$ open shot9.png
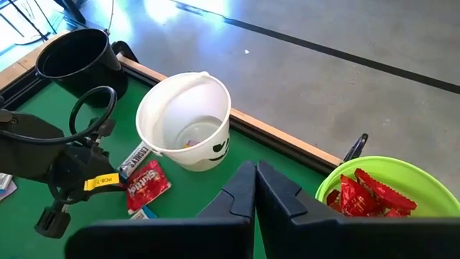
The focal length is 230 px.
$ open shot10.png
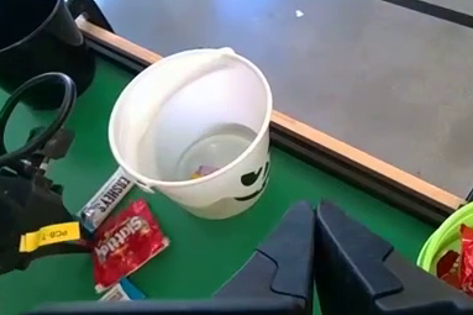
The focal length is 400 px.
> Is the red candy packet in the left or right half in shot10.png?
left
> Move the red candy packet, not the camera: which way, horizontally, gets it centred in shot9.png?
right
